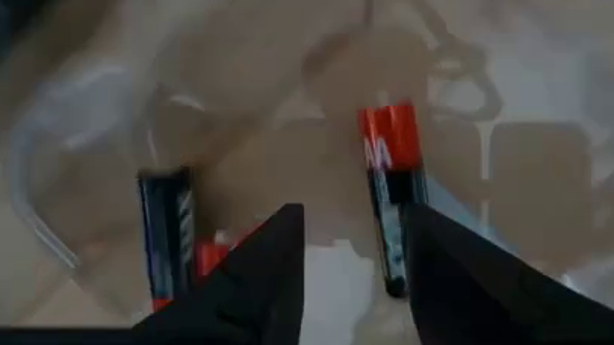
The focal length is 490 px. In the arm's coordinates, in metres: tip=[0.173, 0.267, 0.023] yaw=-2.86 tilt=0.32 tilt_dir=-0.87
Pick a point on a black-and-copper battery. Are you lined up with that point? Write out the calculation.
Black-and-copper battery: at (389, 130)
Spot straight below the gripper: (354, 204)
Offset right in the image ~ 0.009 m
Offset up in the image ~ 0.021 m
Image right, in the arm's axes = (cos(yaw), sin(yaw)) = (cos(-2.86), sin(-2.86)) = (-0.961, -0.278)
Image up, in the arm's axes = (-sin(yaw), cos(yaw)) = (0.278, -0.961)
Move = offset right * image right + offset up * image up = 0.009 * (-0.961, -0.278) + 0.021 * (0.278, -0.961) = (-0.003, -0.023) m
New position = tip + move = (0.173, 0.267) + (-0.003, -0.023) = (0.170, 0.244) m
Distance to move = sqrt((-0.003)**2 + (-0.023)**2) = 0.023 m
Lined up (within 0.02 m)? 0.023 >= 0.02, so no
